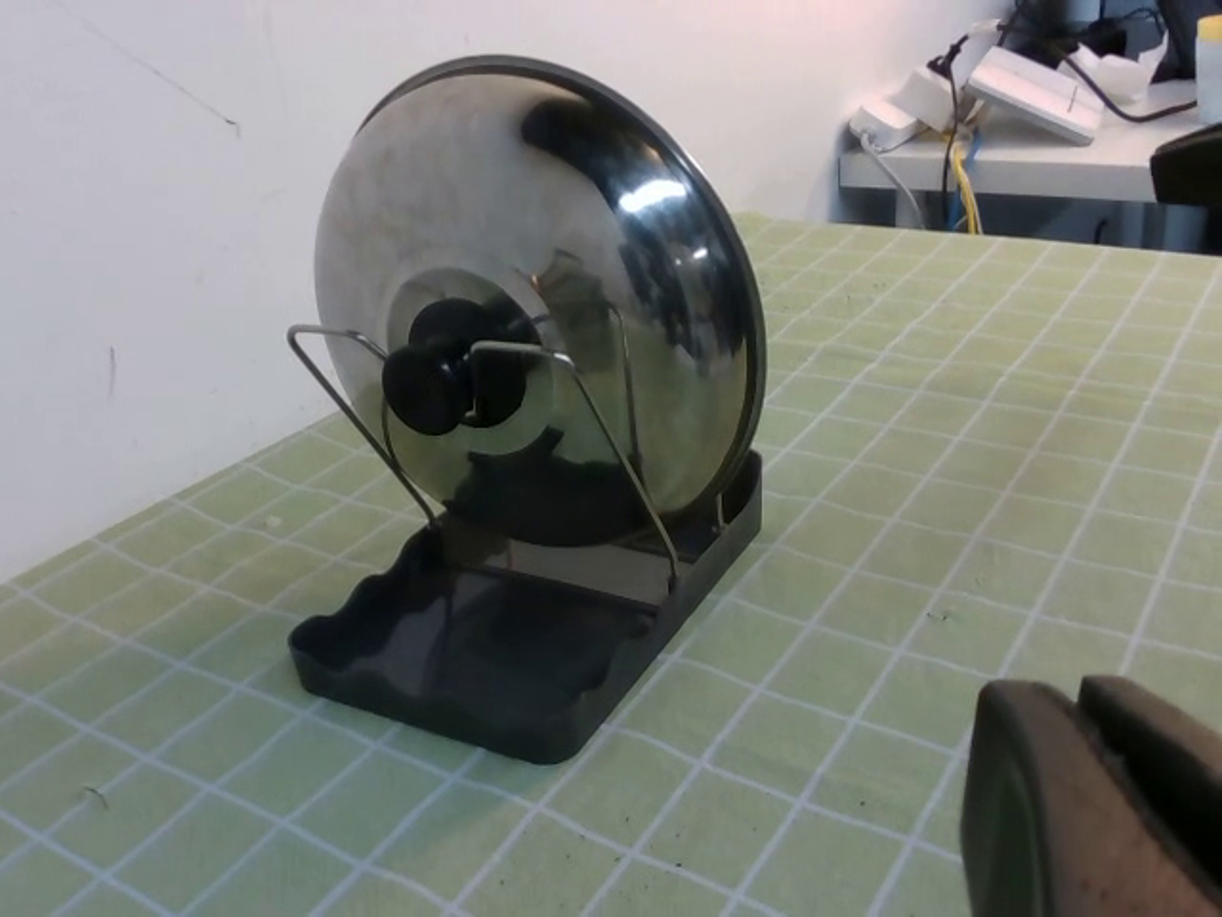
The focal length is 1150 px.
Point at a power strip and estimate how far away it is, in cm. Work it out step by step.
Position in the image: (993, 86)
Edge pixels: (978, 64), (1100, 123)
Size in the image = sqrt((1100 - 978)**2 + (123 - 64)**2) = 136 px
Real size ~ 14.6 cm
Depth = focal length * real size / size in the image = 1150 * 14.6 / 136 = 123.5 cm
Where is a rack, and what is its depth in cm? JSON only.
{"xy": [480, 640], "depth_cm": 51.3}
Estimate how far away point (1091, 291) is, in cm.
82.8
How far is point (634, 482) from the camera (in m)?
0.47
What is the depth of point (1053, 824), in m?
0.08
